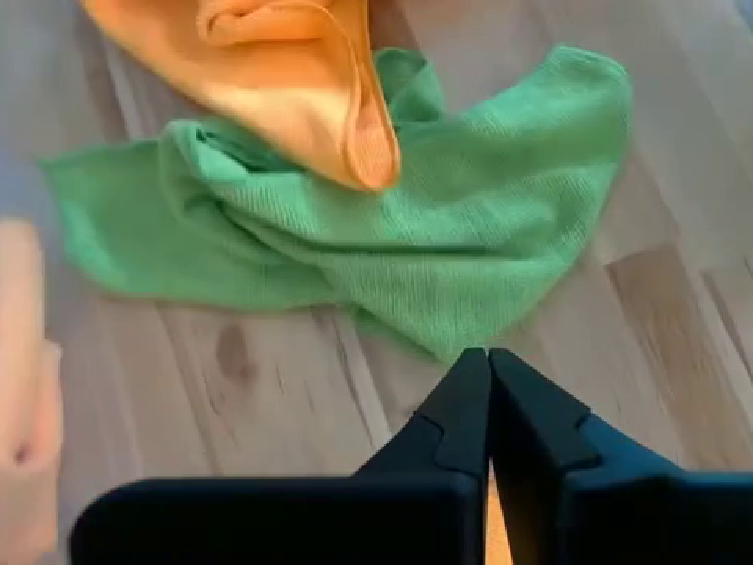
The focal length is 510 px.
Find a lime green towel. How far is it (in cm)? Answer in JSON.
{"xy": [206, 225], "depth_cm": 24.5}
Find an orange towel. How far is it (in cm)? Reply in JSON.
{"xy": [265, 57], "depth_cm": 28.0}
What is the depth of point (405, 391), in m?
0.260
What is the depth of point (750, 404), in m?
0.248
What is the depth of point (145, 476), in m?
0.262
